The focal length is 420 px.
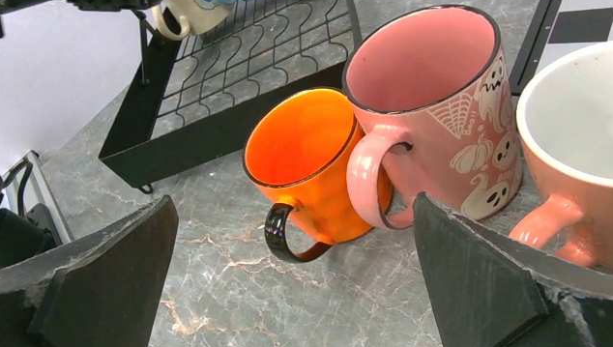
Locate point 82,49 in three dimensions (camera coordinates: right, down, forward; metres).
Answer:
(-0.396, -0.219, 0.719)

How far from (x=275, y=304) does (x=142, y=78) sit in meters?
0.367

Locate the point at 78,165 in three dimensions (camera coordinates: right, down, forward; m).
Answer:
(-0.336, -0.011, 0.608)

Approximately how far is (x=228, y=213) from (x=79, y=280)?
1.036 ft

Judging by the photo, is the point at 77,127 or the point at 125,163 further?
the point at 77,127

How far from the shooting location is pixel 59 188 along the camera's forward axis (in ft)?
1.944

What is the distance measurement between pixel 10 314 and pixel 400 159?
0.199m

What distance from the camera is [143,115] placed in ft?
1.696

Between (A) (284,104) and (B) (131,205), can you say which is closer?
(A) (284,104)

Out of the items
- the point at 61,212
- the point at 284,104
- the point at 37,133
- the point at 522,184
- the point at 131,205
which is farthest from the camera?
the point at 37,133

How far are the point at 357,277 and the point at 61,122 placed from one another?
67.8 centimetres

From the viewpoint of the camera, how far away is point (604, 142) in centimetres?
22.8

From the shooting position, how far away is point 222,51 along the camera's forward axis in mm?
617

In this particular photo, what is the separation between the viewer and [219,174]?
1.443ft

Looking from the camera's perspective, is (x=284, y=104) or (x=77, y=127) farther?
(x=77, y=127)

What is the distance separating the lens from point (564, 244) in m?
0.233

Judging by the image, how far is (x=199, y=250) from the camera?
38.5 cm

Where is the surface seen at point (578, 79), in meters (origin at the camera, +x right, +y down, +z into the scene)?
(0.133, -0.046, 0.204)

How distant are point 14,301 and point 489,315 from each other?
0.090 m

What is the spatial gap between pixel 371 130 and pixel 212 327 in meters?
0.205

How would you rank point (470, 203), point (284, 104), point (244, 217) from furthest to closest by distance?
point (244, 217) → point (284, 104) → point (470, 203)

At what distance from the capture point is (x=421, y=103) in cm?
28.6

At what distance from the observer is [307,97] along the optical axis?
31.2cm
